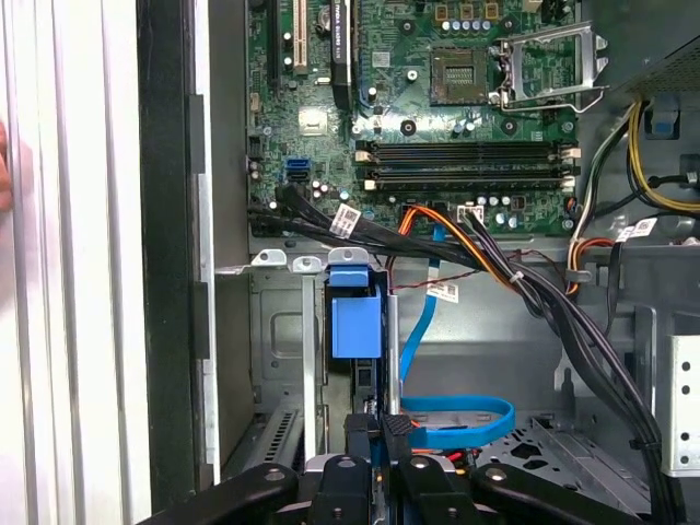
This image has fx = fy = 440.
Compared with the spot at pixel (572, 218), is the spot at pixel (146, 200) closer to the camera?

yes

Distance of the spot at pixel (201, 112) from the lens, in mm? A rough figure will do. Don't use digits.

one hundred seventy-six millimetres

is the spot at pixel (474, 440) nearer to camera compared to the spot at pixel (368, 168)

yes

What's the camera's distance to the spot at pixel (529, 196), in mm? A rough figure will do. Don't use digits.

three hundred twenty-four millimetres

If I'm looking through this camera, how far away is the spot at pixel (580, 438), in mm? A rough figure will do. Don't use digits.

three hundred eighteen millimetres

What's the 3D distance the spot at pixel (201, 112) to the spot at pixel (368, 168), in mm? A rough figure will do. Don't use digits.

one hundred sixty-four millimetres

